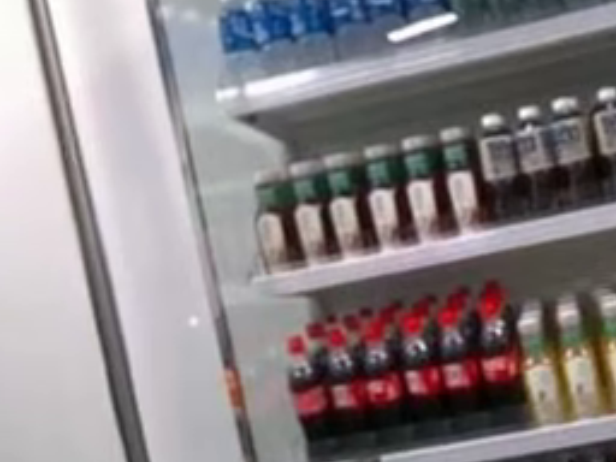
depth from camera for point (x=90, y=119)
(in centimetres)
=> Roughly 227 cm.
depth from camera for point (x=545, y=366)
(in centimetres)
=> Roughly 132 cm.
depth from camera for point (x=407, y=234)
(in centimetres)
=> Roughly 144 cm.
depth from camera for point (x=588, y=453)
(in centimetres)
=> Roughly 150 cm.
